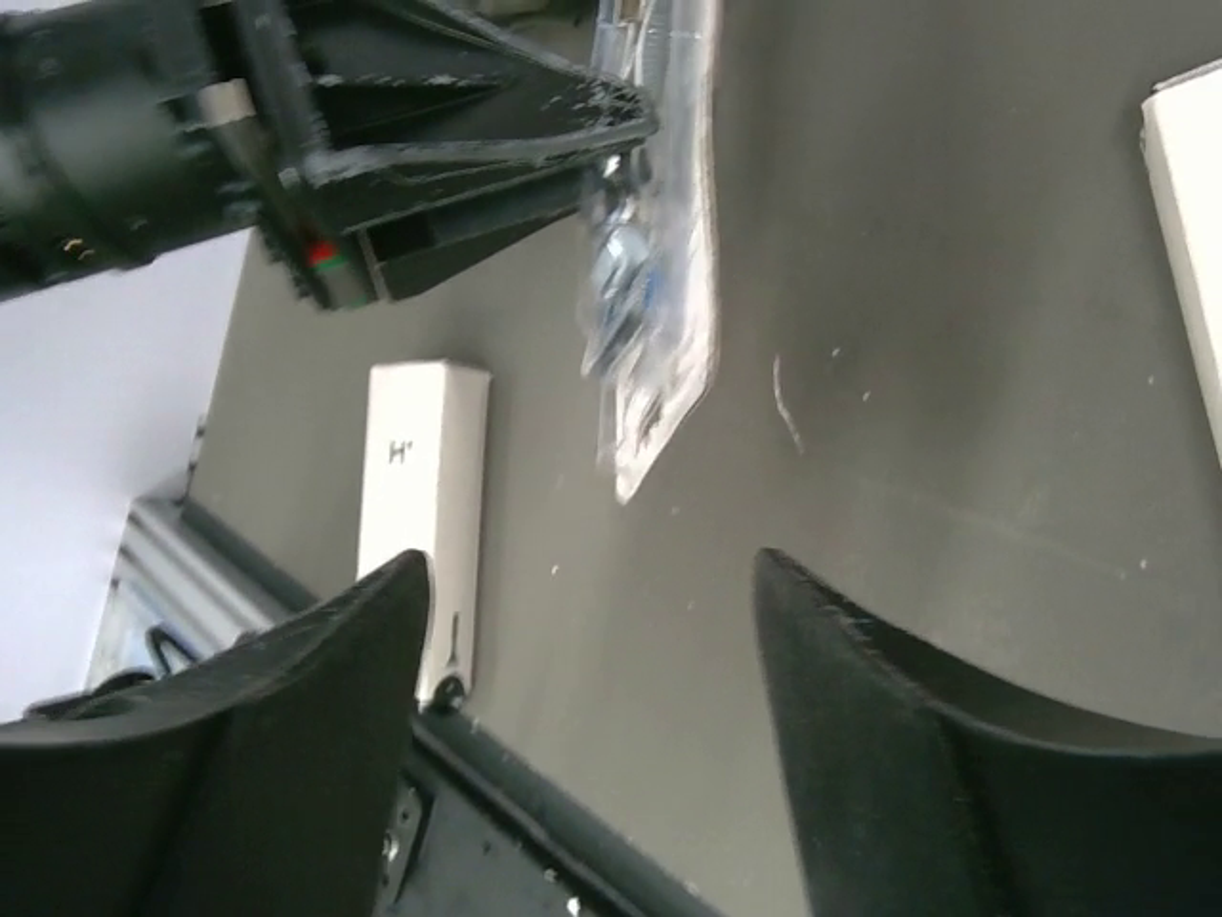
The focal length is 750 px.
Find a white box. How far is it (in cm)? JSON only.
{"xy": [422, 488], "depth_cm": 36.4}
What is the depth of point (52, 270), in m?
0.179
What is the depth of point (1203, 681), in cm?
21.6
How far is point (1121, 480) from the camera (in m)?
0.231
